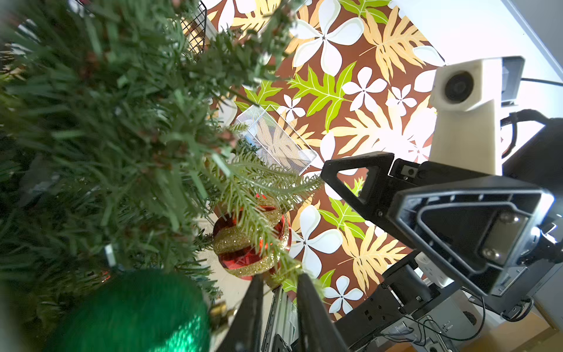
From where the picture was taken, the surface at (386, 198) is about 19.1 centimeters away.
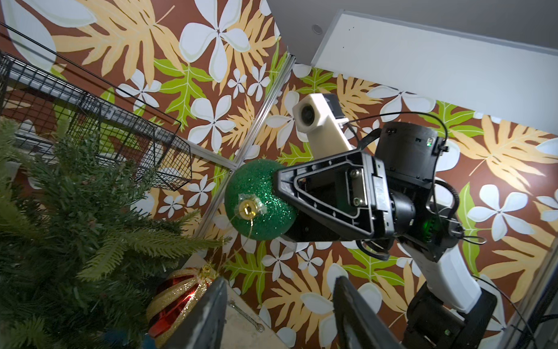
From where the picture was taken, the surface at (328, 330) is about 70.2 centimeters away.
